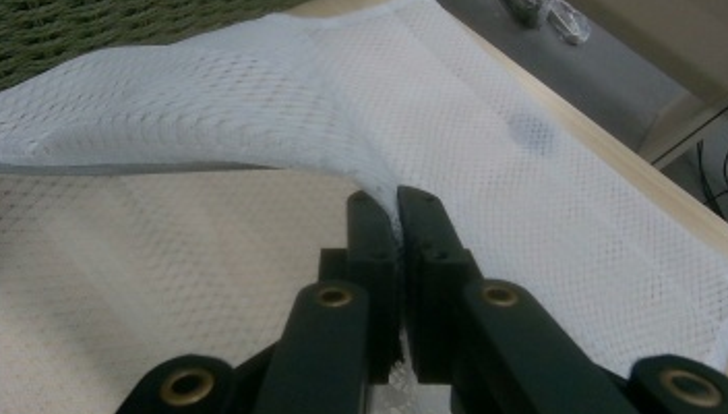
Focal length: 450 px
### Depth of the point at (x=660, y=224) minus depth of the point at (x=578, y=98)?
-142.4 cm

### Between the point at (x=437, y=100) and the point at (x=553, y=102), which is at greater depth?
the point at (x=553, y=102)

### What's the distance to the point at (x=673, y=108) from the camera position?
177.9 cm

